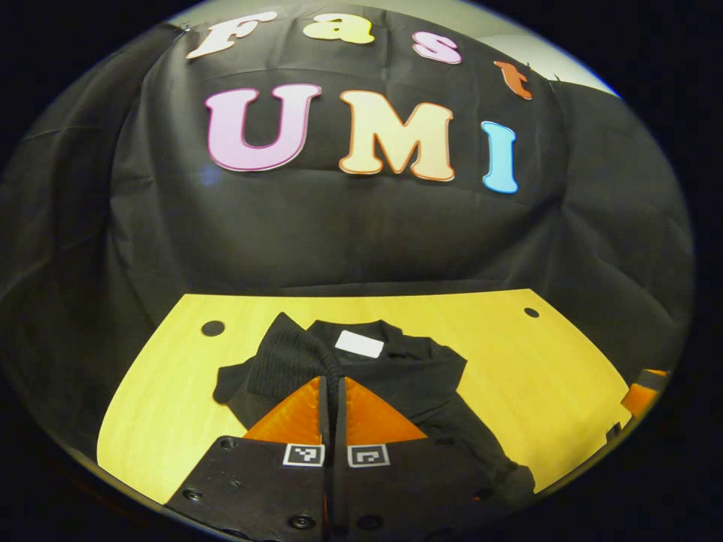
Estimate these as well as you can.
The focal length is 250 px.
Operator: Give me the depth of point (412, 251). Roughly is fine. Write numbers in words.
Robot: Sixty-nine centimetres
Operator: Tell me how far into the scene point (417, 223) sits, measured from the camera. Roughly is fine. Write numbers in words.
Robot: Sixty-six centimetres
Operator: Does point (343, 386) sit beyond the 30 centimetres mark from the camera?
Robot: No
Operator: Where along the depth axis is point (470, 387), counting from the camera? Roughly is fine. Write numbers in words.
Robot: Thirty-one centimetres
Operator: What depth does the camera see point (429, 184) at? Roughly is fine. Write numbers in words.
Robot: Sixty-two centimetres
